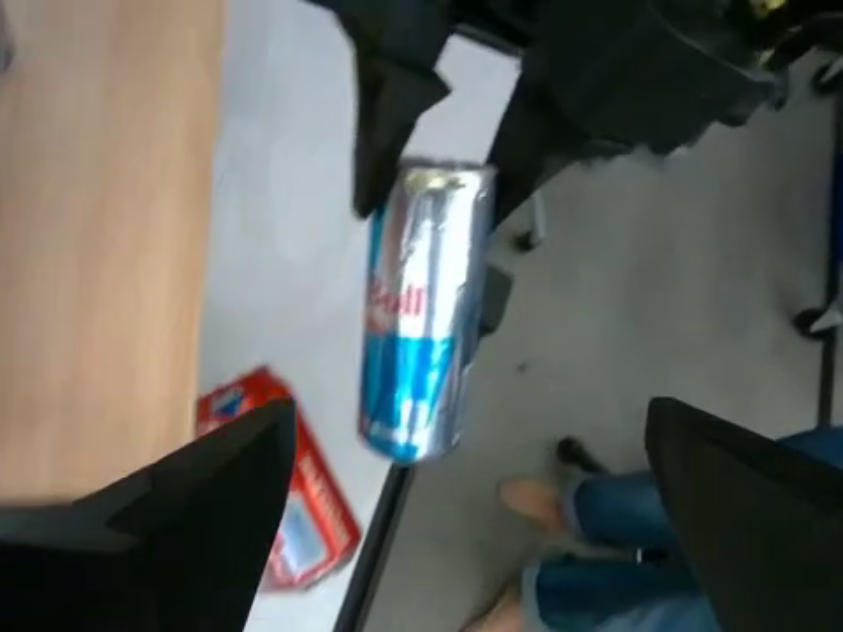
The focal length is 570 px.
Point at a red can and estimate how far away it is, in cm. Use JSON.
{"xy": [317, 534], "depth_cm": 30.8}
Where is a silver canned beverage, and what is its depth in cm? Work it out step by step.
Location: (427, 265)
Endpoints: (404, 462), (437, 162)
Size in pixels = √((437 - 404)² + (462 - 162)²) = 302 px
Actual size ≈ 12.1 cm
Depth = focal length · actual size / size in pixels = 570 · 12.1 / 302 = 22.8 cm
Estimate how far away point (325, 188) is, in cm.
42.7
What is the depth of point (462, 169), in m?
0.228
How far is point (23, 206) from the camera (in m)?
0.212
